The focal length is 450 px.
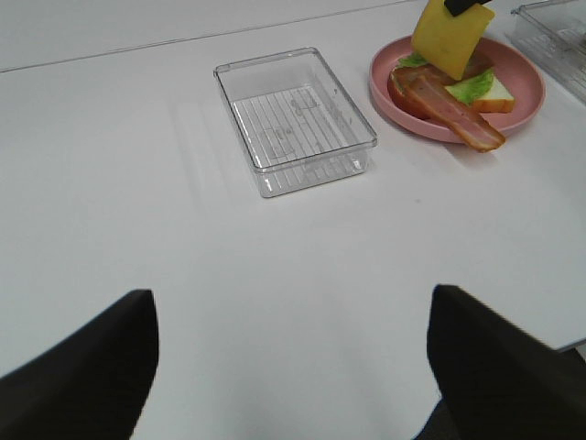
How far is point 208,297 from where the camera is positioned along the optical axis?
401mm

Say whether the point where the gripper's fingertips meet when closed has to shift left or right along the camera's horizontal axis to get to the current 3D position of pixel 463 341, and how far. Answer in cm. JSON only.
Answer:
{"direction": "right", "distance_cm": 3.8}

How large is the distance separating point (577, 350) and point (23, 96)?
0.681 metres

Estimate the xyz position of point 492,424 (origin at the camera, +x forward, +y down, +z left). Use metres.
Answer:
(0.089, 0.044, -0.039)

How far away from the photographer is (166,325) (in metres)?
0.384

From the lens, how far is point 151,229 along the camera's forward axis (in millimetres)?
451

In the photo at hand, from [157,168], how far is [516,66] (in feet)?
1.532

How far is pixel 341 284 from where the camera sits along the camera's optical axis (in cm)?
40.8

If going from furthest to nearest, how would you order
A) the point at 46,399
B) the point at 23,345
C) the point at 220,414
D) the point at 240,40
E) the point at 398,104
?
the point at 240,40
the point at 398,104
the point at 23,345
the point at 220,414
the point at 46,399

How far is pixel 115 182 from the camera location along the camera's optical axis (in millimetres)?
494

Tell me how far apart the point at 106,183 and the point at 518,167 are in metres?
0.452

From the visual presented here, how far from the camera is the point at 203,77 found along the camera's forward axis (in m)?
0.622

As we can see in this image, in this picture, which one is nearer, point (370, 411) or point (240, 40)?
point (370, 411)

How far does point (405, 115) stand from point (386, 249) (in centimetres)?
17.6

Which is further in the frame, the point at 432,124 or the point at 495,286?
the point at 432,124

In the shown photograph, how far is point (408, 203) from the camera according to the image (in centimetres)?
47.1

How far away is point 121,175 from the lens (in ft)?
1.644

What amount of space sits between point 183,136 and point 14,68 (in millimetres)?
298

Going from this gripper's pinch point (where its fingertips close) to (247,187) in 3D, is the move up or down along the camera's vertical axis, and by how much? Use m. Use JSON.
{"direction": "up", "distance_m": 0.045}

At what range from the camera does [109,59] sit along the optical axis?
65.4 cm

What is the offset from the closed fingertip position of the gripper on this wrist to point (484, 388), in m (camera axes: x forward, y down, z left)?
(-0.029, 0.006, -0.039)

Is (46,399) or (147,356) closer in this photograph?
(46,399)

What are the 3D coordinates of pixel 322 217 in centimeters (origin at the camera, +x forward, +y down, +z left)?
(45.9, 1.8, -3.2)

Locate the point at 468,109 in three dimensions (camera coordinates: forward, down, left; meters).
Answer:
(0.506, -0.101, -0.197)

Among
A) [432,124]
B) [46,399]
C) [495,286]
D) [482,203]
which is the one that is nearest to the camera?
[46,399]

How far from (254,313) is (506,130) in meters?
0.343

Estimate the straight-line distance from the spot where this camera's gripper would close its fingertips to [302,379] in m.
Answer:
0.256
